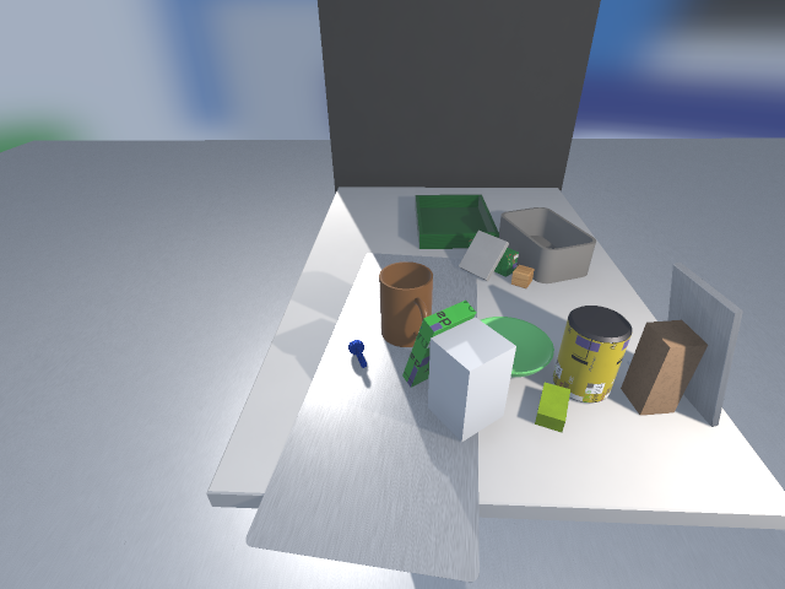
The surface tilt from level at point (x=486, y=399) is 90 deg.
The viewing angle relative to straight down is 56 deg.
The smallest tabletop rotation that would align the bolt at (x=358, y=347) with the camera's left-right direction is 71 deg.
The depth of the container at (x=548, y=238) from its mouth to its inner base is 6.4 centimetres.
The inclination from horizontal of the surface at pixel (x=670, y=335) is 1 deg.
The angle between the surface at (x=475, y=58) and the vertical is 0 deg.
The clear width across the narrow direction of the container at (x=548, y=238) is 10.3 centimetres.
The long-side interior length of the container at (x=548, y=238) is 17.0 centimetres.
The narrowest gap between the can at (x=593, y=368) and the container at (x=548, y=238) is 22.2 centimetres.
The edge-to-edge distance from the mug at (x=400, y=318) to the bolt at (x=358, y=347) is 3.9 centimetres.
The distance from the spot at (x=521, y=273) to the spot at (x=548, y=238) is 19.9 centimetres.
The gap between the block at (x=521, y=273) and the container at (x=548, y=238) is 0.8 centimetres.
